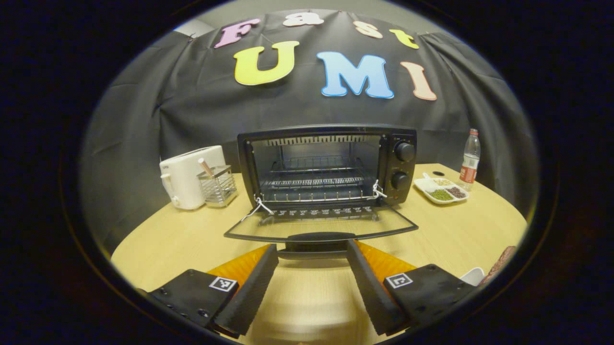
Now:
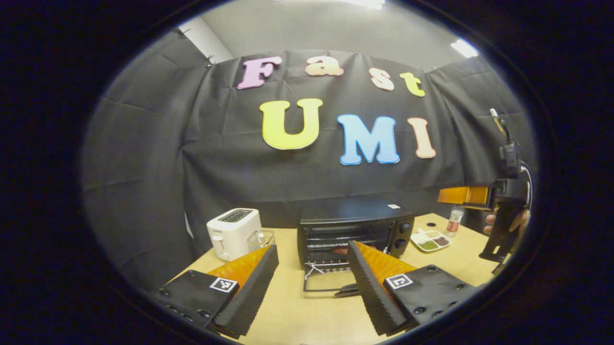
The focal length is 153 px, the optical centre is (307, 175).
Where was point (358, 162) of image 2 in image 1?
[343, 93]
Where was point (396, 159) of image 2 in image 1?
[389, 95]
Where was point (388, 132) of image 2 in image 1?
[378, 69]
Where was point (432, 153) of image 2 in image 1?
[433, 96]
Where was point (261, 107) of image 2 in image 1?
[235, 55]
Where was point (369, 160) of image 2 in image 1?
[357, 92]
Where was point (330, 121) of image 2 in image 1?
[309, 58]
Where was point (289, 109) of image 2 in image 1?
[264, 52]
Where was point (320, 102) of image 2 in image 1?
[297, 43]
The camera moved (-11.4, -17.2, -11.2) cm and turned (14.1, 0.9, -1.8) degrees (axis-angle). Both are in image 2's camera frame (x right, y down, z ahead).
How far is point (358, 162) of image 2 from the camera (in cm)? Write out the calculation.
Same point in image 1: (343, 93)
Lens distortion: too large to triangulate
Depth by eye ≈ 79.2 cm
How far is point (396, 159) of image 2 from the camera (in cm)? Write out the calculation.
Same point in image 1: (389, 95)
Lens distortion: too large to triangulate
Depth by eye ≈ 78.8 cm
